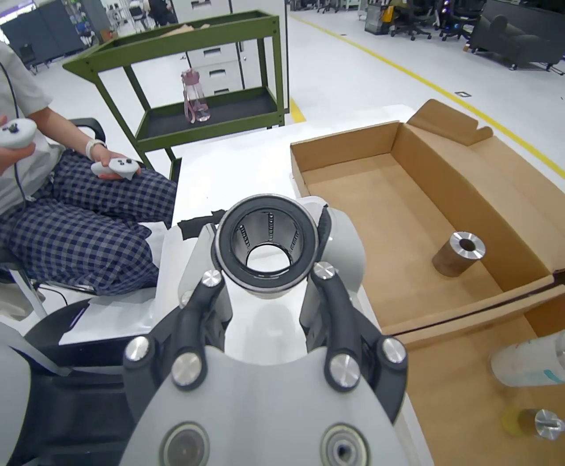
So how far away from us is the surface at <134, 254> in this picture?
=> The surface at <134, 254> sits about 51.8 centimetres away.
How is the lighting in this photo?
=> Bright indoor lighting
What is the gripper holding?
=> A hollow metal cylinder with a dark inner ring
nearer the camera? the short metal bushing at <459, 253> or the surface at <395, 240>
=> The short metal bushing at <459, 253> is nearer the lens.
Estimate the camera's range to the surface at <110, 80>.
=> Somewhere near 294.6 centimetres.
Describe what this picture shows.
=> A robot gripper holds a hollow metal cylinder over a white table beside open cardboard boxes containing metal parts and a bottle, while a seated person holds white controllers near a green cart.
